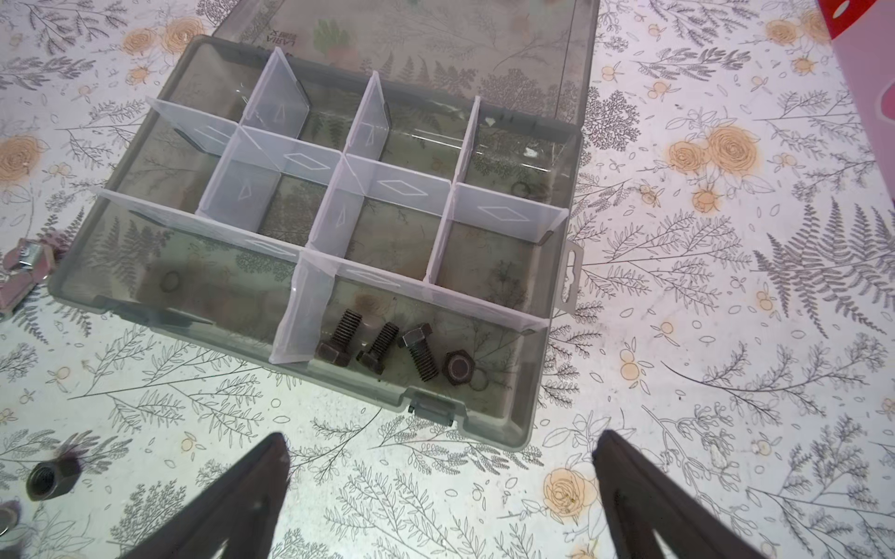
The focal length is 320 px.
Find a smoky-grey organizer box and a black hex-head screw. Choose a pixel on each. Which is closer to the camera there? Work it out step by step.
Smoky-grey organizer box: pixel (483, 288), depth ≈ 23.7 cm
Black hex-head screw: pixel (371, 357), depth ≈ 20.7 cm
Comparison: 20.7 < 23.7
Closer to the camera: black hex-head screw
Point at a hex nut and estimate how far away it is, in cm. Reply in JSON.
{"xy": [458, 369], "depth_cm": 18.8}
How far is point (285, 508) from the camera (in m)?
0.203
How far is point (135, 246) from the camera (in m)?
0.249
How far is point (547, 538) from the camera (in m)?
0.198
